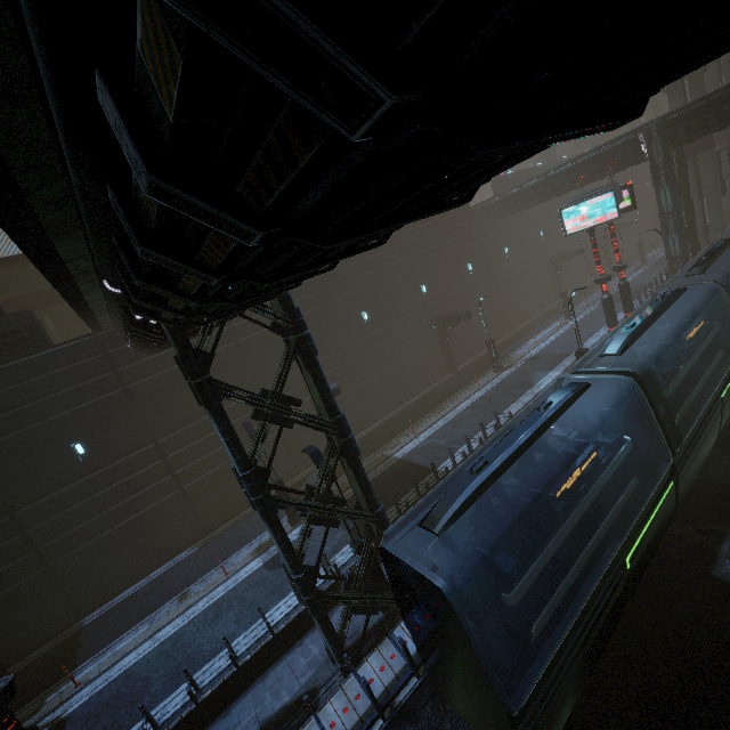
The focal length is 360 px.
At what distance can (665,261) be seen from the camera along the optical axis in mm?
38031

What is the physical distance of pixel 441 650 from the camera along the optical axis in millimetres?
7273

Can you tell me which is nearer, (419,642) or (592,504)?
(419,642)

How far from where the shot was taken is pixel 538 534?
768 centimetres

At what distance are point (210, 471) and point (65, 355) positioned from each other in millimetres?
8913

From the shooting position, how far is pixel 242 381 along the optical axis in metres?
21.4

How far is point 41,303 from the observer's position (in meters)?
25.6

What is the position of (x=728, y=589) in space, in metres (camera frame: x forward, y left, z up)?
(9.59, -9.55, -5.89)

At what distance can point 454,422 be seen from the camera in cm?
2177

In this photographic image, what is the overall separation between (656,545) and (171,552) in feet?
69.0

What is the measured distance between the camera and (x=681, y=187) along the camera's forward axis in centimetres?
2392

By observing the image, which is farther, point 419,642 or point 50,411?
point 50,411

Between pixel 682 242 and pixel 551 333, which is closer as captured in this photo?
pixel 682 242

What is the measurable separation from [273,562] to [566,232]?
72.4ft

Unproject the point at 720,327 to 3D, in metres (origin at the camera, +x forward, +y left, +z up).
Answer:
(14.51, -14.12, 1.47)

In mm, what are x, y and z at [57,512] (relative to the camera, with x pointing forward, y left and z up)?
(16781, 14133, -6791)

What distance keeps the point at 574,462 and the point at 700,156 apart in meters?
34.2

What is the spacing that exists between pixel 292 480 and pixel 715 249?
81.3 feet

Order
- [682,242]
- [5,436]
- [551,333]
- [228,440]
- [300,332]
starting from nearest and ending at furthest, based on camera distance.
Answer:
[228,440]
[300,332]
[5,436]
[682,242]
[551,333]

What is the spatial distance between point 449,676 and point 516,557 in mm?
2805

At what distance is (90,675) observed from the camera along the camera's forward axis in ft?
44.4

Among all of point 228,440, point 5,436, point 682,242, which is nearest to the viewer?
point 228,440

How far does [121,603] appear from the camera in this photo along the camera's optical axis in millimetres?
17078
